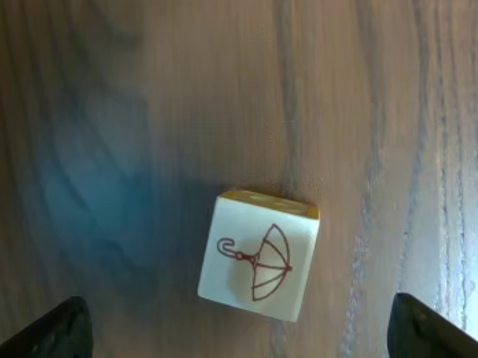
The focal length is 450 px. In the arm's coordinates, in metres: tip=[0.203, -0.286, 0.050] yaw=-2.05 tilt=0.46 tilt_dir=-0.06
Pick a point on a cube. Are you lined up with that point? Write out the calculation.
Cube: pixel (265, 227)
Where the gripper would land: (253, 295)
Offset right in the image ≈ 0.004 m
Offset up in the image ≈ 0.019 m
Image right, in the arm's axes = (cos(yaw), sin(yaw)) = (cos(-2.05), sin(-2.05)) = (-0.461, -0.887)
Image up, in the arm's axes = (-sin(yaw), cos(yaw)) = (0.887, -0.461)
Move = offset right × image right + offset up × image up = 0.004 × (-0.461, -0.887) + 0.019 × (0.887, -0.461) = (0.015, -0.012) m
New position = tip + move = (0.203, -0.286) + (0.015, -0.012) = (0.218, -0.298) m
Distance to move = √(0.015² + (-0.012)²) = 0.019 m
Lined up (within 0.02 m)? 0.019 < 0.02, so yes
